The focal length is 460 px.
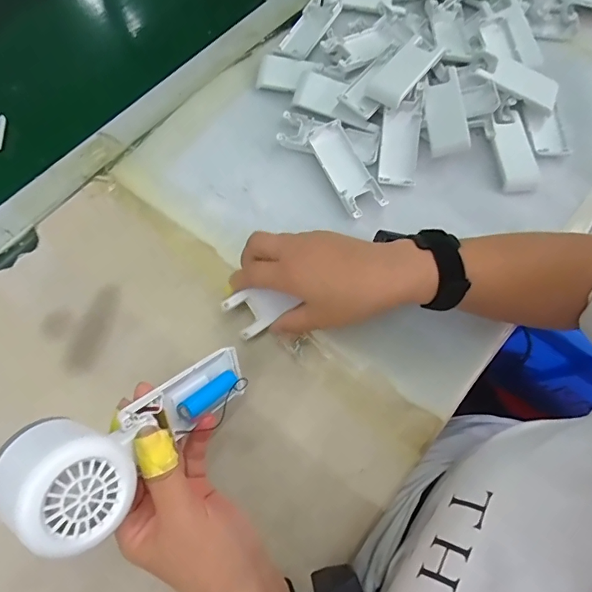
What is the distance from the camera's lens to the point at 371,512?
1.204ft

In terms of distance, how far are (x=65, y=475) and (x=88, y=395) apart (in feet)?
0.60

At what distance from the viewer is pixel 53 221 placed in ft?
1.44

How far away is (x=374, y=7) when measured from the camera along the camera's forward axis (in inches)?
20.84

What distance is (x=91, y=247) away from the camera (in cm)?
42.8

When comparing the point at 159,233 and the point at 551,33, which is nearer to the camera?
the point at 159,233

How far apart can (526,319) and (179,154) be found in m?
0.36

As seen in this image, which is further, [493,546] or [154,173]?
[154,173]

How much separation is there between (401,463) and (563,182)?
0.33 m

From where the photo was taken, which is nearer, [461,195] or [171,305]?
[171,305]

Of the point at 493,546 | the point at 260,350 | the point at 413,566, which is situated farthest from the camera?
the point at 260,350

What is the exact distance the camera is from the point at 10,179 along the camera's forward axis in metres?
0.60

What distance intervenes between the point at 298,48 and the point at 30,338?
0.39 metres

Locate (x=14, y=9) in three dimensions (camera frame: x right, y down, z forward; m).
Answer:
(-0.330, -0.337, 0.543)

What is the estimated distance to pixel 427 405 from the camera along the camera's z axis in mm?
402

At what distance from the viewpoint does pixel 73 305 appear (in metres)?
0.41

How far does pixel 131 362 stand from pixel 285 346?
0.14 metres

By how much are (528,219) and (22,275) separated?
49.7 cm

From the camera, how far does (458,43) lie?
0.50 metres

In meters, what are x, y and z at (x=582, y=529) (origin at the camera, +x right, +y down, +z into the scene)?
(0.135, 0.110, 0.218)

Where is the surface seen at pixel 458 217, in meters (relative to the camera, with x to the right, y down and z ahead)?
(0.166, -0.080, 0.471)

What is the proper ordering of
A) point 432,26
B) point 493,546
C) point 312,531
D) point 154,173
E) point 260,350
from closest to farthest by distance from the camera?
point 493,546 < point 312,531 < point 260,350 < point 154,173 < point 432,26

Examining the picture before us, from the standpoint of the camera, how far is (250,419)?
1.275 ft
